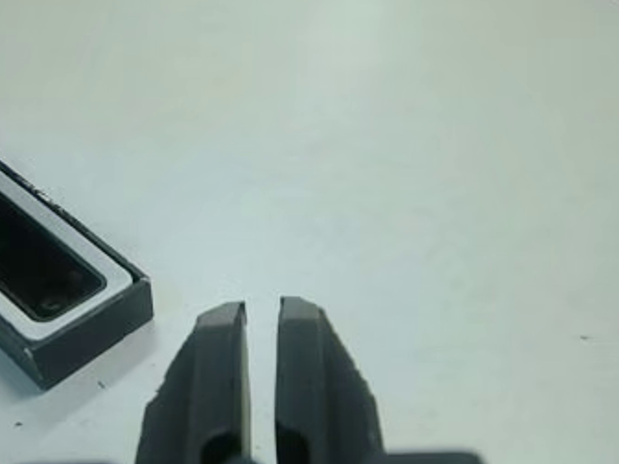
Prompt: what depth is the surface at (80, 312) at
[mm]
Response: 174 millimetres.

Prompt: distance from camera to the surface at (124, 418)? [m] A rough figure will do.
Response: 0.17 metres.

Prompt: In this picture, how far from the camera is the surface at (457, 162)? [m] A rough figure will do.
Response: 0.32 metres.

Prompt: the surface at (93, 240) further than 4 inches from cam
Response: Yes.

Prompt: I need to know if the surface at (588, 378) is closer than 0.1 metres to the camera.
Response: No.

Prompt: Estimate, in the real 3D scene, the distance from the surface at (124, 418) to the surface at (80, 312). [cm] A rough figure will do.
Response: 4 centimetres.

